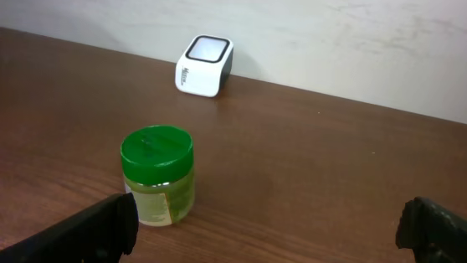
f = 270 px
(1) What is the true length of the green-lidded jar, not its size in pixels (centimetres)? Round it.
Solution: 10
(2) Test: the green-lidded jar width greater than 8 centimeters? Yes or no?
Solution: No.
(3) What depth would a depth sensor at the camera report for the green-lidded jar (centimetres)? Round it.
Solution: 26
